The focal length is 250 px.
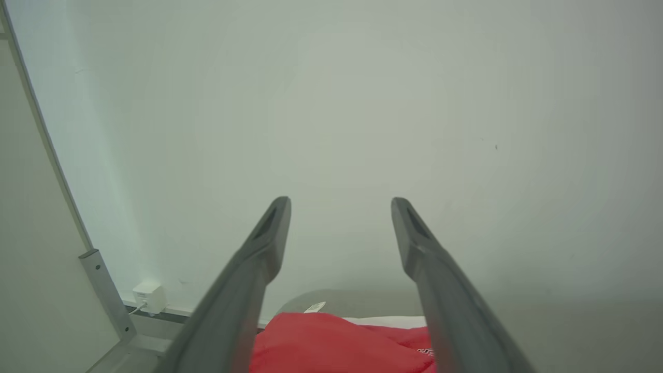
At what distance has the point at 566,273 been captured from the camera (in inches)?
20.46

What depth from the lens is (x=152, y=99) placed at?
63.6cm

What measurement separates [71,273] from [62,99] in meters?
0.499

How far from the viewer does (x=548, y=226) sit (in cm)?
50.2

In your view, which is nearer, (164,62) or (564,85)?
(564,85)

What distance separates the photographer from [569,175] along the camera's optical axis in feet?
1.535

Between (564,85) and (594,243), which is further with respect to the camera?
(594,243)

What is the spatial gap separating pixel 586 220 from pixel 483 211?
7.72 inches

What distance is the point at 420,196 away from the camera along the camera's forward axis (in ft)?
1.791

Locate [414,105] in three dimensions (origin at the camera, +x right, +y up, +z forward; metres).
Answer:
(0.166, 0.180, 0.500)

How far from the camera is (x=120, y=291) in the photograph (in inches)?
35.67

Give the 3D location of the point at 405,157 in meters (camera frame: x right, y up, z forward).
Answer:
(0.157, 0.080, 0.532)

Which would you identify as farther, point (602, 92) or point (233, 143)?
point (233, 143)

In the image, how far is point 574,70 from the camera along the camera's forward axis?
42.1cm

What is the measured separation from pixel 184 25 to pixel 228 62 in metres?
0.138

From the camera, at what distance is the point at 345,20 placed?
48.4cm

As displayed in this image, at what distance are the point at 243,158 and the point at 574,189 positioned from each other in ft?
2.342
